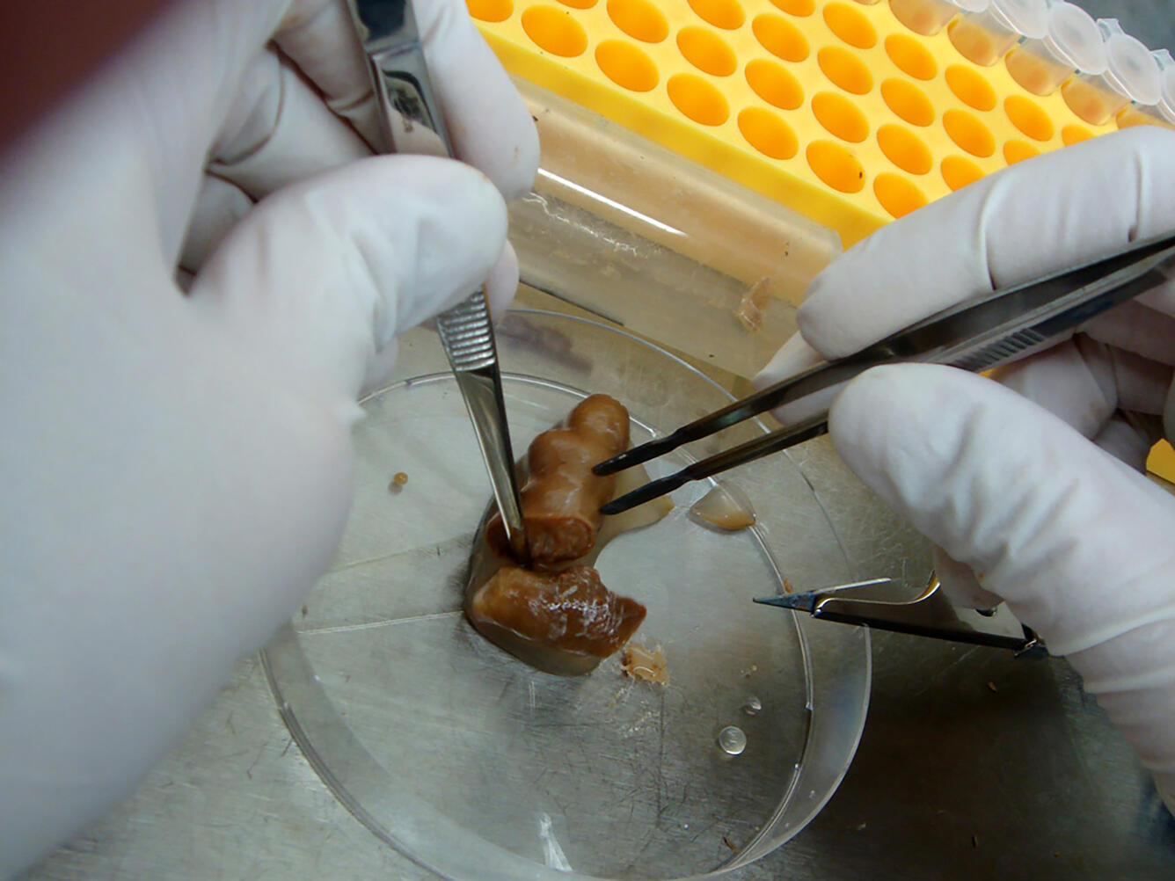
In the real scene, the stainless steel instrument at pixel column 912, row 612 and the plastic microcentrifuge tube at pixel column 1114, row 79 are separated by 4 inches, point to point.
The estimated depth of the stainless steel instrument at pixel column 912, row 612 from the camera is 5 inches.
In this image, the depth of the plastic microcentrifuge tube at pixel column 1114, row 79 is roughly 7 inches.
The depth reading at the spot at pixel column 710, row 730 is 5 inches.
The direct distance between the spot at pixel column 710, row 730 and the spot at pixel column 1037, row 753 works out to 2 inches.
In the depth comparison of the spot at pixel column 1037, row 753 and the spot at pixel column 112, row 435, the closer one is the spot at pixel column 112, row 435.
